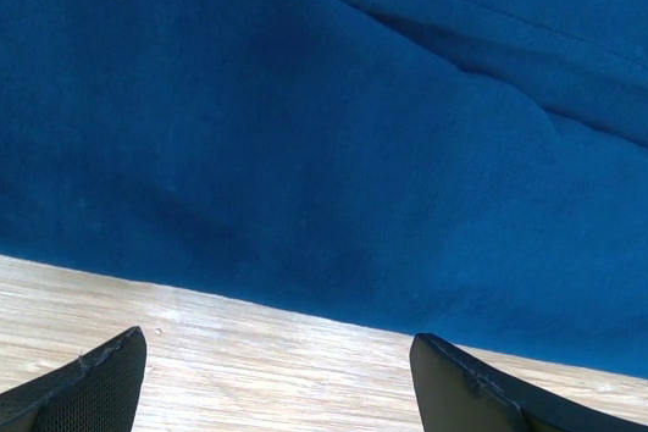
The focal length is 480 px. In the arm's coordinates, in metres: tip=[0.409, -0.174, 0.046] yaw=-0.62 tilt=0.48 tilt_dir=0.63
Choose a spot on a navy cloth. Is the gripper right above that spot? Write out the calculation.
Navy cloth: pixel (444, 160)
Spot straight below the gripper: (270, 300)
Error right in the image: about 0.061 m
Error up in the image: about 0.049 m
Image right, in the arm's axes = (cos(yaw), sin(yaw)) = (cos(-0.62), sin(-0.62)) = (0.814, -0.581)
Image up, in the arm's axes = (-sin(yaw), cos(yaw)) = (0.581, 0.814)
Move = error right * image right + error up * image up = 0.061 * (0.814, -0.581) + 0.049 * (0.581, 0.814) = (0.078, 0.004) m
Target = tip + move = (0.409, -0.174) + (0.078, 0.004) = (0.487, -0.170) m
Length of the move = sqrt(0.078^2 + 0.004^2) = 0.078 m
Lined up (within 0.02 m)? 0.078 >= 0.02, so no
